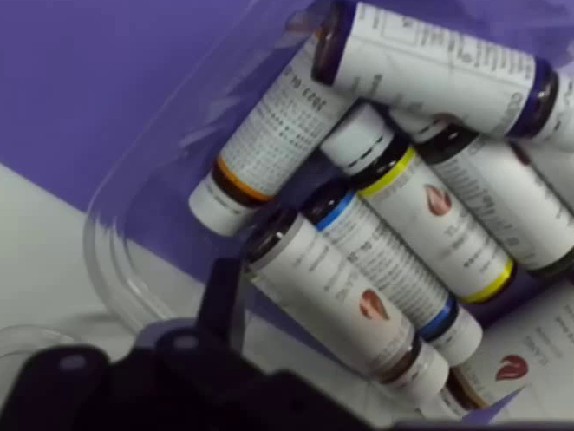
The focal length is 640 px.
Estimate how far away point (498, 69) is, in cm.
16.6
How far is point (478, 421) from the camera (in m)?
0.245
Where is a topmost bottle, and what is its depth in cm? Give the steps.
Position in the image: (405, 62)
Edge pixels: (448, 117), (472, 36)
Apparent span = √((472 − 448)² + (117 − 36)²) = 84 px
True span ≈ 2.2 cm
Depth = focal length × true span / apparent span = 640 × 2.2 / 84 = 16.8 cm
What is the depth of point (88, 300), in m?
0.255
